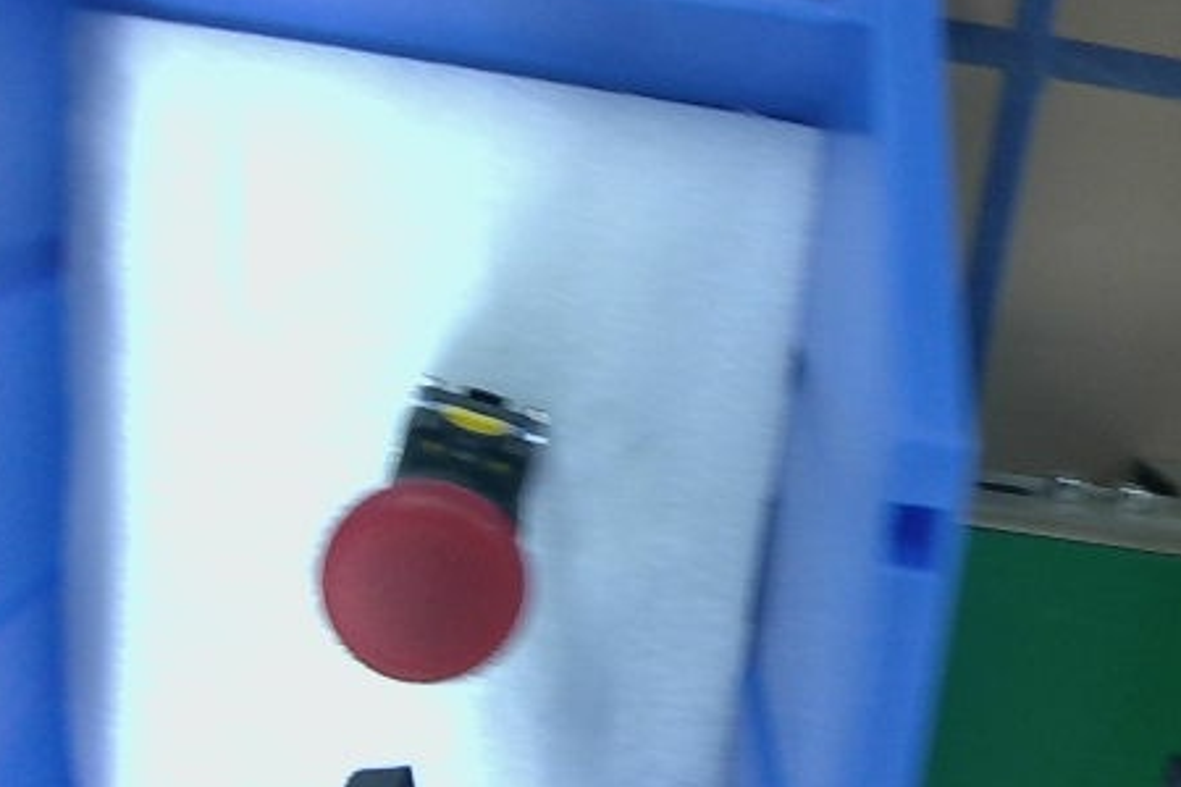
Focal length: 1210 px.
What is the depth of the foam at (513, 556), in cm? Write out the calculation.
Actual span: about 15.4 cm
Endpoints: (71, 493), (752, 590)
Span in pixels = sqrt((752 - 71)^2 + (590 - 493)^2) = 688 px
Depth = focal length * actual span / span in pixels = 1210 * 15.4 / 688 = 27.1 cm
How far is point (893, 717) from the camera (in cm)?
18.8
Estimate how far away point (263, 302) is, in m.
0.265
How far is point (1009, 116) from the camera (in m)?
0.299
